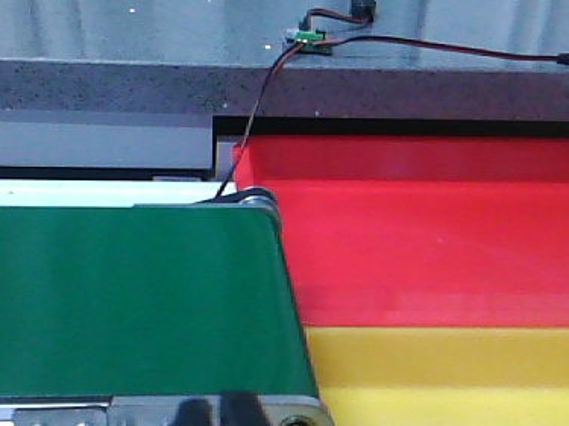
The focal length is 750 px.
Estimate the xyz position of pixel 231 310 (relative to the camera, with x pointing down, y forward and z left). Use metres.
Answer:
(0.041, 0.314, 0.022)

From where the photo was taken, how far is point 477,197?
0.59 metres

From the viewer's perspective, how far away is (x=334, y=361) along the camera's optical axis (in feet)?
1.23

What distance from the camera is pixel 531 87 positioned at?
569 mm

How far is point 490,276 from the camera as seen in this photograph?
1.601 feet

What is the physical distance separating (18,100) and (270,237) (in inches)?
10.43

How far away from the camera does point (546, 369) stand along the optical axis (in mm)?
387

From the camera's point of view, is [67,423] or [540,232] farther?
[540,232]

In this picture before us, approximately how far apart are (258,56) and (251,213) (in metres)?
0.20

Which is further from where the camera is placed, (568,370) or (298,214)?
(298,214)

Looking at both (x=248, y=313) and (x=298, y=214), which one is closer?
(x=248, y=313)

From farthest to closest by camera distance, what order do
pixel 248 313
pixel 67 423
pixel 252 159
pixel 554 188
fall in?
pixel 554 188 → pixel 252 159 → pixel 248 313 → pixel 67 423

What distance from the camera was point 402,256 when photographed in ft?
1.64

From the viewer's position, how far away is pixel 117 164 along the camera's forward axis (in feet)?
1.92

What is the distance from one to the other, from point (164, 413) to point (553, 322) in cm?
22.0

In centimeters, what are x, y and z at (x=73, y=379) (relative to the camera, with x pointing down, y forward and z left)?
(6.1, 26.6, 7.7)

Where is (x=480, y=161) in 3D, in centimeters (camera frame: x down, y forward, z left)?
(-3.9, 60.3, -15.1)

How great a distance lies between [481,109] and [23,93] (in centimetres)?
33.5

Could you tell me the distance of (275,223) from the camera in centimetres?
38.8

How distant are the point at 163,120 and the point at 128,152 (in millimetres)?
40

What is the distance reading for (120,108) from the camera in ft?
1.79

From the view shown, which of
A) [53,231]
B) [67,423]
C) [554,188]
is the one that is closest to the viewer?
[67,423]

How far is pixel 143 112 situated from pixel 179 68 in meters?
0.04
